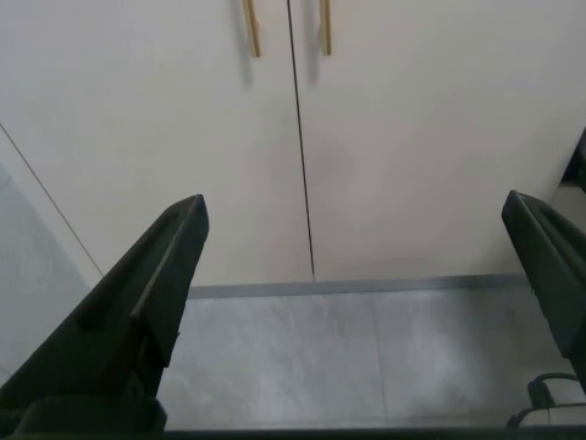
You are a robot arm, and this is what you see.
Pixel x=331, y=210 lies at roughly 67 cm from the camera.
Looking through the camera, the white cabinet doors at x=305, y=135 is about 57 cm away.
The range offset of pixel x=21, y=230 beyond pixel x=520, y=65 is 18 cm.
